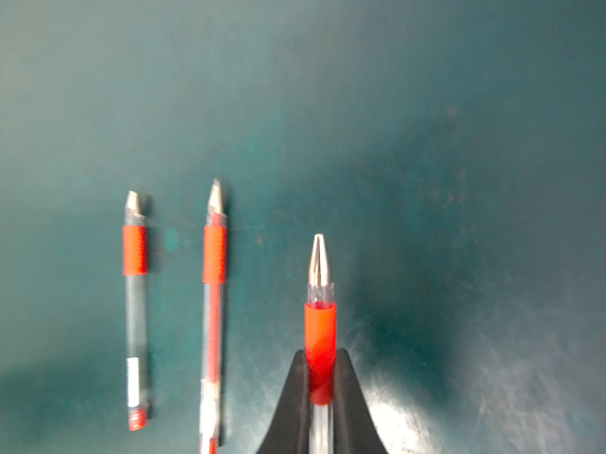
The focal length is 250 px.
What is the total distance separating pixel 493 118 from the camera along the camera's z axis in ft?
0.337

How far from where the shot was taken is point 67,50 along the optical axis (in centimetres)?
23.5

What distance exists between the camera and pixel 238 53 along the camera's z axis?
15.9cm

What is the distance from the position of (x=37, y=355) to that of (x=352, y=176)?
0.904 feet

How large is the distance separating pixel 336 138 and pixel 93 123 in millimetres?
204

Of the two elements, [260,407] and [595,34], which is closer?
[595,34]

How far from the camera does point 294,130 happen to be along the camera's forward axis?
0.140 meters

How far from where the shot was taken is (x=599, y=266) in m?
0.086

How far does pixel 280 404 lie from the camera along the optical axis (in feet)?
0.233

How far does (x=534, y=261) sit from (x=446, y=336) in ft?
0.143

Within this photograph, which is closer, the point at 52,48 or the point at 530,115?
the point at 530,115

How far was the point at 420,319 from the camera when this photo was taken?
0.108m

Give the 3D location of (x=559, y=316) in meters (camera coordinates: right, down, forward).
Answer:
(0.096, 0.031, 0.090)

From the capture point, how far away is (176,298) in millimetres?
164

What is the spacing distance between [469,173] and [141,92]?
8.67 inches

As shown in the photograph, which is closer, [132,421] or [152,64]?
[132,421]

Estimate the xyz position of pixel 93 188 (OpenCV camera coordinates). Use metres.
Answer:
(-0.160, -0.028, 0.205)
